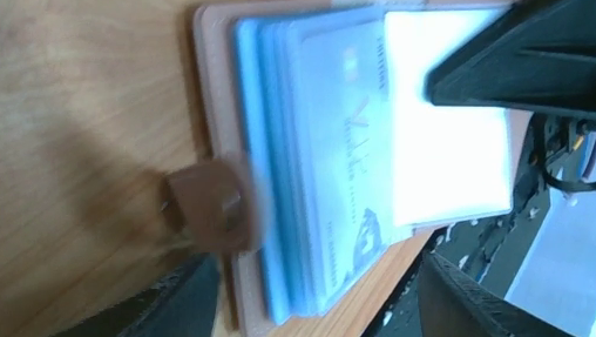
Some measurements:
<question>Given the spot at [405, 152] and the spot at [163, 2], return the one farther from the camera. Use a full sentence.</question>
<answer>Out of the spot at [405, 152] and the spot at [163, 2], the one further from the camera is the spot at [405, 152].</answer>
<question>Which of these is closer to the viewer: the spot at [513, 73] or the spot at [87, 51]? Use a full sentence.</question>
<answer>In this photo, of the spot at [513, 73] and the spot at [87, 51], the one closer to the camera is the spot at [87, 51].</answer>
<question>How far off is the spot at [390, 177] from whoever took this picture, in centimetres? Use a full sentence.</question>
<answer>By my estimate, the spot at [390, 177] is 19.2 centimeters from the camera.</answer>
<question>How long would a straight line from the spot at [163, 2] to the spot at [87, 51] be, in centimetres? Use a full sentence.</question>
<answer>The actual distance between the spot at [163, 2] and the spot at [87, 51] is close to 2.4 centimeters.</answer>
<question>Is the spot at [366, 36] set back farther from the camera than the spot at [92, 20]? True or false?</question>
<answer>True</answer>
